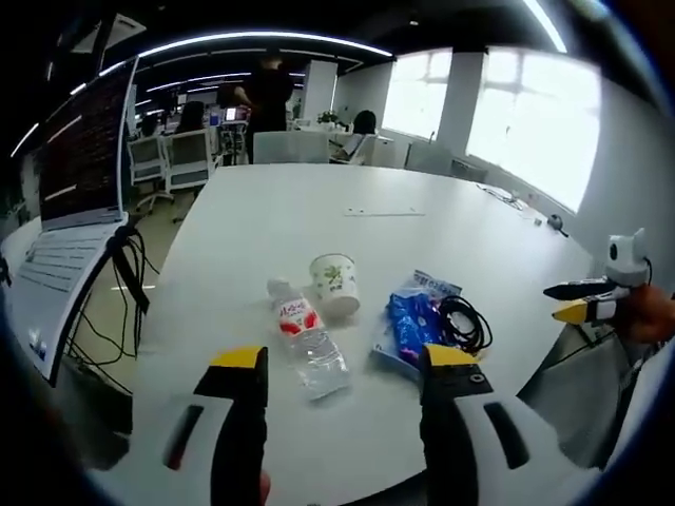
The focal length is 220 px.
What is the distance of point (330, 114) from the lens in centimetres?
324.4

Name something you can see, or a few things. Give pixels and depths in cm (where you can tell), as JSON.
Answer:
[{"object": "white paper cup", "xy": [335, 283], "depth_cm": 30.6}, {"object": "standing person", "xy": [269, 95], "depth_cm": 157.5}, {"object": "white round table", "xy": [422, 227], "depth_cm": 63.3}, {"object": "blue packet", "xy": [407, 325], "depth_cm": 29.8}, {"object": "coiled black cable", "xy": [464, 322]}, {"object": "thin white strip", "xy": [385, 212], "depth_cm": 67.5}]

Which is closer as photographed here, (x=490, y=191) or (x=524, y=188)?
(x=490, y=191)

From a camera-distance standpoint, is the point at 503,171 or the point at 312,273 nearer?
the point at 312,273

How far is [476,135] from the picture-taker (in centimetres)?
233.1

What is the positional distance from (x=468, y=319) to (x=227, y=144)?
193.86 inches

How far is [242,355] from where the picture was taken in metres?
0.090

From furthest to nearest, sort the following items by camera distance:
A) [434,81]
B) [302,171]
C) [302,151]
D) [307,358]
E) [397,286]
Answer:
[434,81] > [302,151] > [302,171] > [397,286] > [307,358]

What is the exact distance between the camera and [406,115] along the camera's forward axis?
359.4 centimetres

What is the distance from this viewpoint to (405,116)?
3.634 metres

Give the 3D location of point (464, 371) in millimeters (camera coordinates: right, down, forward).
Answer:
(49, 49, 71)

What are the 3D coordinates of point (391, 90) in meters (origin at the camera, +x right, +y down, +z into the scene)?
(1.024, -3.459, 3.798)

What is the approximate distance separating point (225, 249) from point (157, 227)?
2204mm

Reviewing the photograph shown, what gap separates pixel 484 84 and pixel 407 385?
11.405 feet

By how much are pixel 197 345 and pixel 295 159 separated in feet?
3.653

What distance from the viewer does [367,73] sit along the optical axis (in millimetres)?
4405

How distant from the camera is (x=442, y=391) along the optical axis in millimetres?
63

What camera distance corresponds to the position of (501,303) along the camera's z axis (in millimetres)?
388
